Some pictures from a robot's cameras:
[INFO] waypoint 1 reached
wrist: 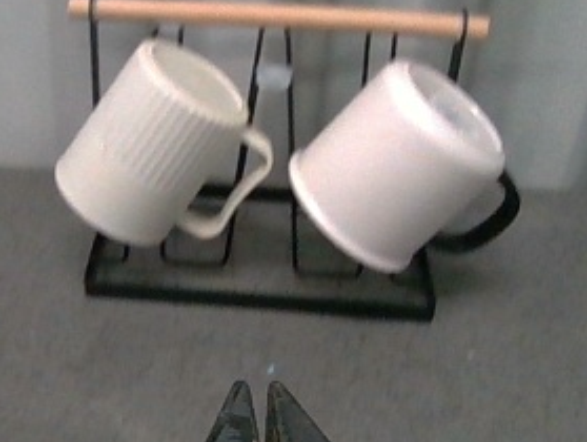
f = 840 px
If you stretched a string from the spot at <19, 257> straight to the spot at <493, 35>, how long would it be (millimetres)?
around 402 millimetres
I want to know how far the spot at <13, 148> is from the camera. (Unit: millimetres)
around 670 millimetres
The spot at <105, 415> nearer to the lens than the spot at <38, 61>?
yes
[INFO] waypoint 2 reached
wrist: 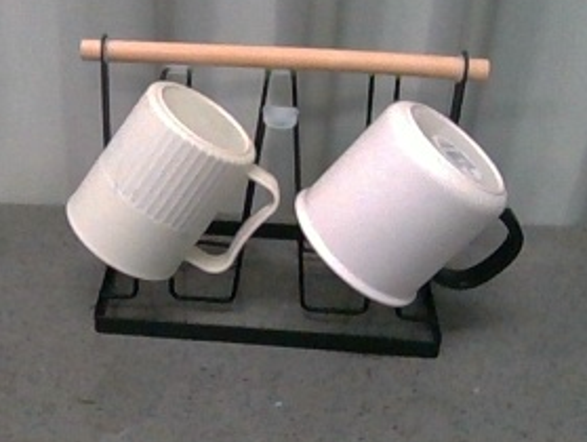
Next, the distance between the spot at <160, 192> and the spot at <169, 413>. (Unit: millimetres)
around 130 millimetres
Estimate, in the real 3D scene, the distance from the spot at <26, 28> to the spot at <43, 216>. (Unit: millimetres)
around 154 millimetres
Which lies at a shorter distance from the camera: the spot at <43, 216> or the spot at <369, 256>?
the spot at <369, 256>
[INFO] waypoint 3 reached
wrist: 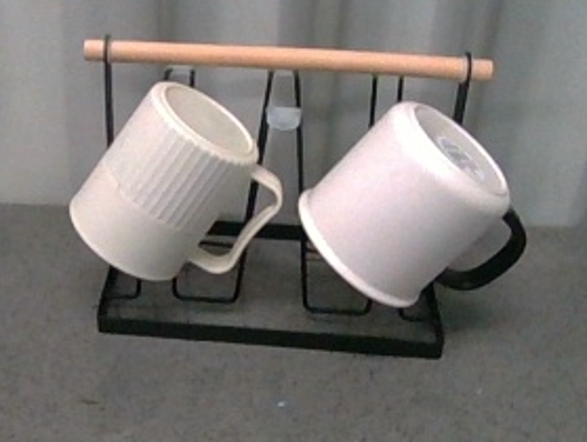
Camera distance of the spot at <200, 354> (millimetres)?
around 538 millimetres
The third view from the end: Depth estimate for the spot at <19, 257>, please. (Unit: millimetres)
around 564 millimetres
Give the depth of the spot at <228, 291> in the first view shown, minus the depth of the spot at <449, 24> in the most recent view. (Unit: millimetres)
-85 millimetres
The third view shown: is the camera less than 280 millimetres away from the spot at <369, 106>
no
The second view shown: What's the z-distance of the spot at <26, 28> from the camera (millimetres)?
around 608 millimetres
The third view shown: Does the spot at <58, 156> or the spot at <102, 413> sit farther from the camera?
the spot at <58, 156>
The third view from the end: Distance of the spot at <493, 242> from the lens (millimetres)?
around 635 millimetres
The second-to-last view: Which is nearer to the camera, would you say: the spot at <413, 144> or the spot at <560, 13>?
the spot at <413, 144>
